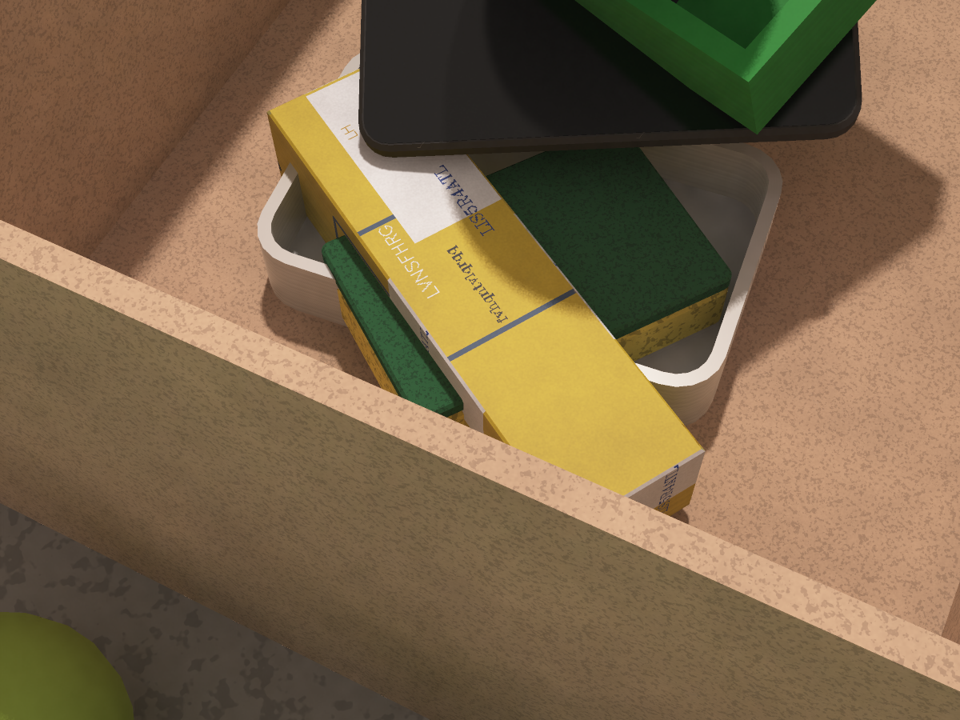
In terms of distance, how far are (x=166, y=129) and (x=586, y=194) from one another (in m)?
0.146

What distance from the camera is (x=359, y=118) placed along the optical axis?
405mm

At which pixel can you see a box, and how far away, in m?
(487, 304), 0.381 m

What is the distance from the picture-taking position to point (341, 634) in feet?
1.097

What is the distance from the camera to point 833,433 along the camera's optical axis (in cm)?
40.3

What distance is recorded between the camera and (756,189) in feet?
1.415

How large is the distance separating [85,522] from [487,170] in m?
0.176

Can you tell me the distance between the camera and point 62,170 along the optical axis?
1.329ft

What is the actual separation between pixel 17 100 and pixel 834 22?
22.8 centimetres

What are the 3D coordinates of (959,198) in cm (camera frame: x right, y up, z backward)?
(16.0, 5.4, -44.7)

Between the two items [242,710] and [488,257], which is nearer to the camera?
[242,710]

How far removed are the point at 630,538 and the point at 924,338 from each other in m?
0.244

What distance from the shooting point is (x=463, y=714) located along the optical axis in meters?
0.341

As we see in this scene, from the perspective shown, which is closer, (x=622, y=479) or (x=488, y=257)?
(x=622, y=479)

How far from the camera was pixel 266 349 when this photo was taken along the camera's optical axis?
0.225 meters

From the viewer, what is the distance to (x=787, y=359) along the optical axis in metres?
0.416

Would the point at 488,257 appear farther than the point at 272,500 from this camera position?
Yes

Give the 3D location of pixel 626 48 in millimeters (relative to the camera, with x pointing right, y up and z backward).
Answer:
(43, 92, -397)
